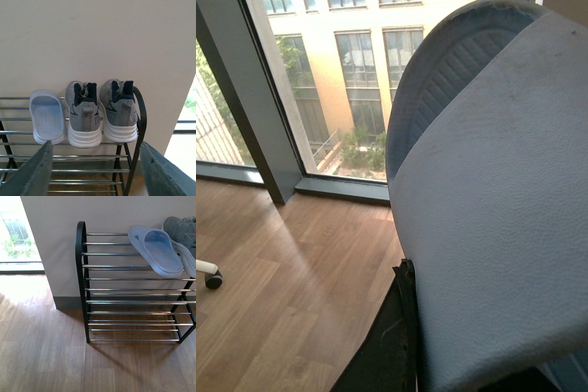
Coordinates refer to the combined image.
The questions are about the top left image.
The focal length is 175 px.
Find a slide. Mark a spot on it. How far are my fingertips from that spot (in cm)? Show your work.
Where the fingertips would meet: pixel (96, 146), depth ≈ 10.0 cm
Slide: pixel (47, 116), depth ≈ 48.6 cm
Forward = object depth − fingertip depth = 48.6 − 10.0 = 38.6 cm
Right of the fingertips ≈ -10.6 cm
Down from the fingertips ≈ 0.4 cm
Total distance = √(forward² + right² + down²) = √(38.6² + (-10.6)² + 0.4²) = 40.0 cm
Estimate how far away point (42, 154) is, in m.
0.083
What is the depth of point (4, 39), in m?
0.511
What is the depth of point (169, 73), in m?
0.582
